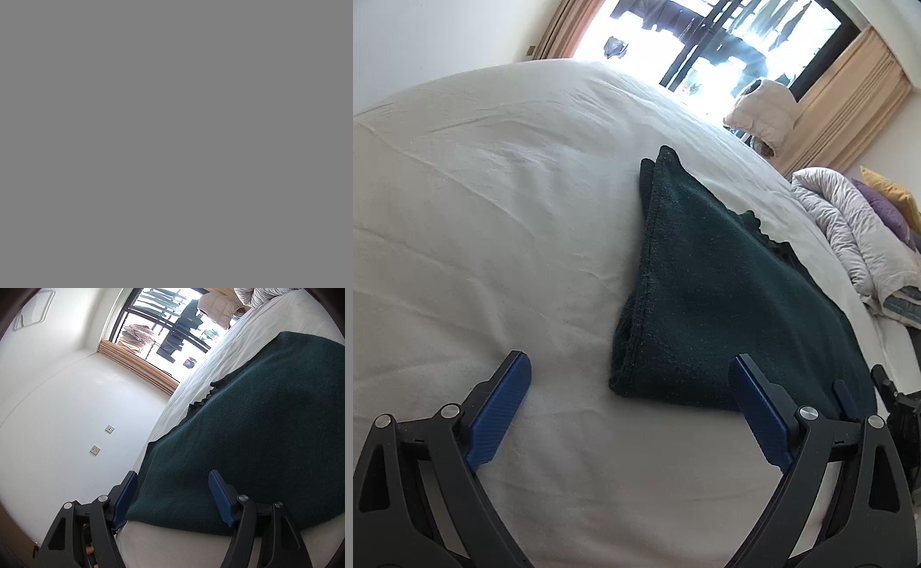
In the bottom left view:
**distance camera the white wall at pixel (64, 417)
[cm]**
122.6

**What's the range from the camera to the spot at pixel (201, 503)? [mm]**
123

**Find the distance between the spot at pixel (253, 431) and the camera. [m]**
0.113

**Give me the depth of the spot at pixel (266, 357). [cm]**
13.6

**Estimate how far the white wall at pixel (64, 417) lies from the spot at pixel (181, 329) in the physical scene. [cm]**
227.5

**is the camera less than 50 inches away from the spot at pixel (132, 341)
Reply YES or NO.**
NO

